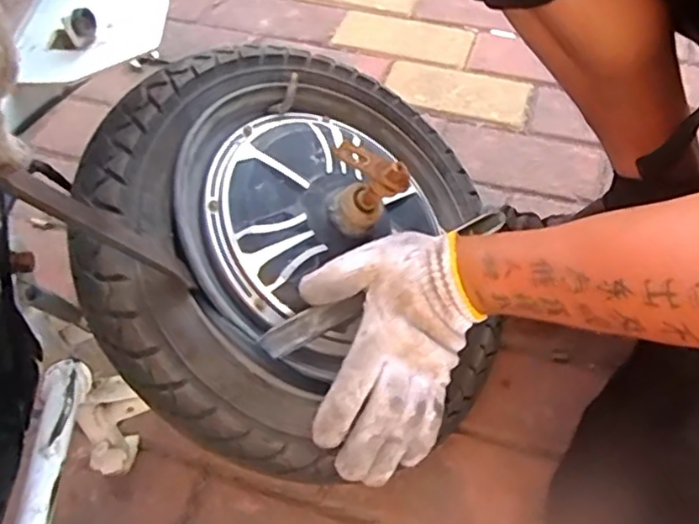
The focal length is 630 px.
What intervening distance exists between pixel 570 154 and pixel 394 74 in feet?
0.867

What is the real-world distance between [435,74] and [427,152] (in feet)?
0.905

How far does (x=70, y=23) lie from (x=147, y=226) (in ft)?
0.470

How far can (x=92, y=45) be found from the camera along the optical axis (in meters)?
0.444

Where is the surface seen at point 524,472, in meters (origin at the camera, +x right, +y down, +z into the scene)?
(0.150, 0.181, 0.531)

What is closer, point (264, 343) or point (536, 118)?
point (264, 343)

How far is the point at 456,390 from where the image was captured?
506 mm

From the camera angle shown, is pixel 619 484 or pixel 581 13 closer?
pixel 619 484

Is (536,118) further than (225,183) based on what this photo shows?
Yes

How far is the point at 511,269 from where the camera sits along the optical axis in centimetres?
40.7

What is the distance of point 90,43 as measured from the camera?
1.459 ft

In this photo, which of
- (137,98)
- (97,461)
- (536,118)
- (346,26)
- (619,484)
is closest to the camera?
(619,484)

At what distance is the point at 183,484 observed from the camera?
546mm

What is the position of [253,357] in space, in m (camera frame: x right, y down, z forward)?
(-0.062, 0.062, 0.411)

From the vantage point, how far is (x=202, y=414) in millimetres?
396

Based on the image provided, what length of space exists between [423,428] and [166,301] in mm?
197

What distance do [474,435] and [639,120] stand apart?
11.77 inches

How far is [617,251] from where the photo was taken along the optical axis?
34.8 cm

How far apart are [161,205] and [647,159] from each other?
37.6 cm

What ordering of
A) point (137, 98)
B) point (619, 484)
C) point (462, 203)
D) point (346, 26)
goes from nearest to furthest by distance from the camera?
point (619, 484), point (137, 98), point (462, 203), point (346, 26)

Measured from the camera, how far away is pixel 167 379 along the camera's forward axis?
39.3 centimetres

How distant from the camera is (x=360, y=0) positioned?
0.944m

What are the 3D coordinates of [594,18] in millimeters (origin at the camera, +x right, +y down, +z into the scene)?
(172, -171, 431)
